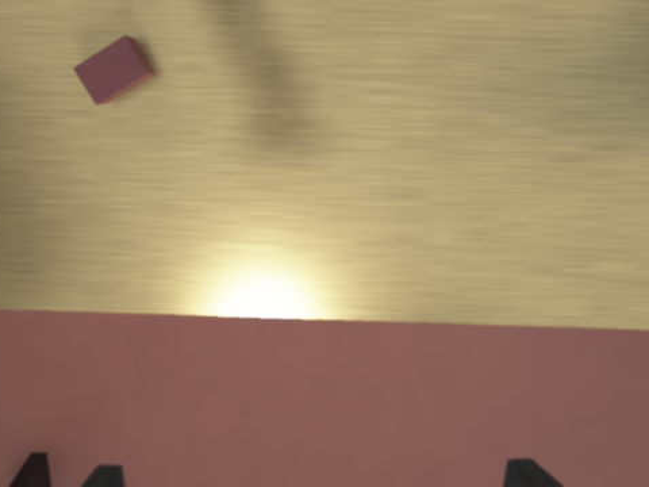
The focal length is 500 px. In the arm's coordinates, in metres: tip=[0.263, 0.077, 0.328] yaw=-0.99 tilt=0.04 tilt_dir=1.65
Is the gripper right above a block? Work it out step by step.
Block: at (114, 71)
Going straight down, the gripper lands at: (287, 193)
Gap right in the image ≈ -0.112 m
Gap up in the image ≈ 0.086 m
Image right, in the arm's axes = (cos(yaw), sin(yaw)) = (cos(-0.99), sin(-0.99)) = (0.549, -0.836)
Image up, in the arm's axes = (-sin(yaw), cos(yaw)) = (0.836, 0.549)
Move = gap right × image right + gap up × image up = -0.112 × (0.549, -0.836) + 0.086 × (0.836, 0.549) = (0.010, 0.141) m
New position = tip + move = (0.263, 0.077) + (0.010, 0.141) = (0.273, 0.218) m
Distance to move = √(0.010² + 0.141²) = 0.141 m
Lined up (within 0.02 m)? 0.141 ≥ 0.02, so no
